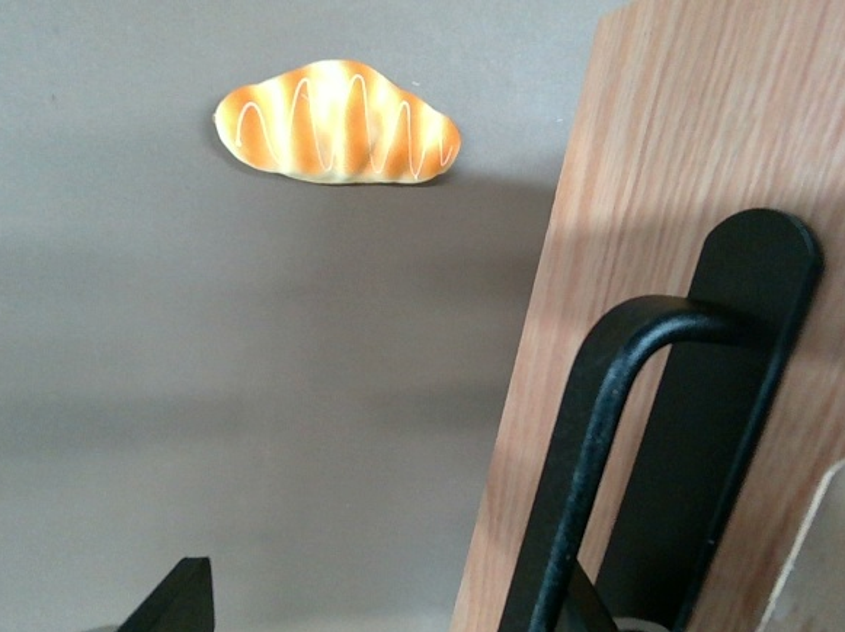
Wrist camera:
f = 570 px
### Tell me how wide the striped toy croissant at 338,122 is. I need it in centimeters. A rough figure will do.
6

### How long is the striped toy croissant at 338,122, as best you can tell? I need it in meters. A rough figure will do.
0.13

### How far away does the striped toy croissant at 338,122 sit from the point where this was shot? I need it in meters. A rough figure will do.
0.29

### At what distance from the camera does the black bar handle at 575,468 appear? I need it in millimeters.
111

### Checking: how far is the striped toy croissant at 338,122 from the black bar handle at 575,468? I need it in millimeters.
243

